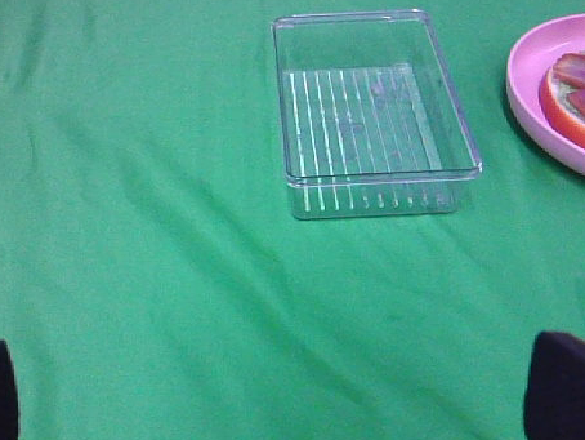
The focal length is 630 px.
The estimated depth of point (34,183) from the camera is 479 millimetres.
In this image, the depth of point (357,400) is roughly 377 millimetres.
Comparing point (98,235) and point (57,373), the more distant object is point (98,235).
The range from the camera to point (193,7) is 631 millimetres.
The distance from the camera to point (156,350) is 394 millimetres.
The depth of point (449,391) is 382 millimetres.
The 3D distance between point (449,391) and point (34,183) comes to 330 millimetres.
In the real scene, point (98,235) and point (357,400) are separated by 213 millimetres, point to point.
